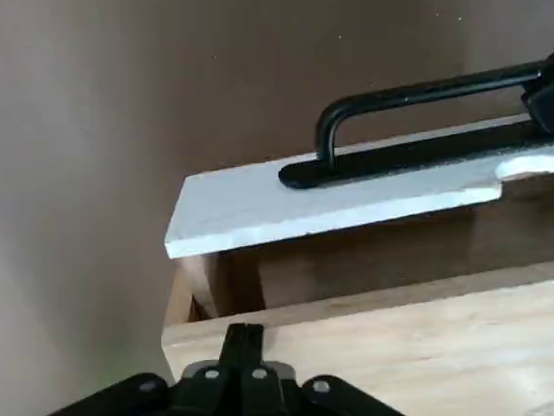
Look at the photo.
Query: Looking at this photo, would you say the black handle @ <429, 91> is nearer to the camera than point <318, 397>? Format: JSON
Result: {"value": false}
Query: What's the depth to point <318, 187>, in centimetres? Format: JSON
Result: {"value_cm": 16.1}
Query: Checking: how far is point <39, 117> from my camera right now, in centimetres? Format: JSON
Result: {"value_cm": 30.4}
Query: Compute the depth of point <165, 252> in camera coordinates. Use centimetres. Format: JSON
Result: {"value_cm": 37.2}
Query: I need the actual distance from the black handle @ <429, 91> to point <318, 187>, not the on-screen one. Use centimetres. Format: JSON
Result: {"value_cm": 5.7}
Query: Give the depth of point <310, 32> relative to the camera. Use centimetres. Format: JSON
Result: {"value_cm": 29.3}
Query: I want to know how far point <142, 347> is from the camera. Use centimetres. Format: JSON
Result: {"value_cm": 42.7}
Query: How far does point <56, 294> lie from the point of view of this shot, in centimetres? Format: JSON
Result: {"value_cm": 38.5}
